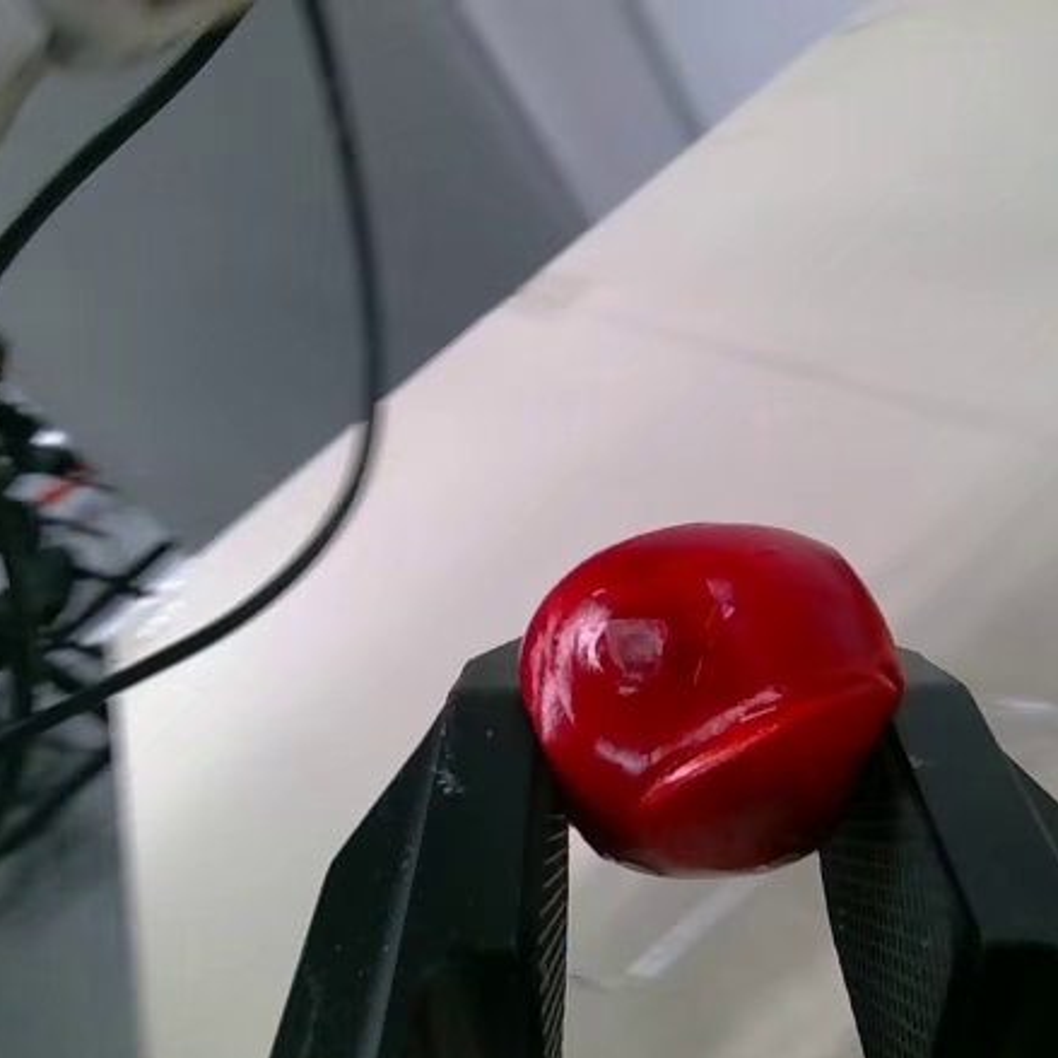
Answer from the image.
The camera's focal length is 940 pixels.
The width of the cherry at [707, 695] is 1.1 inches.
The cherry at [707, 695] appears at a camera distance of 2.6 inches.
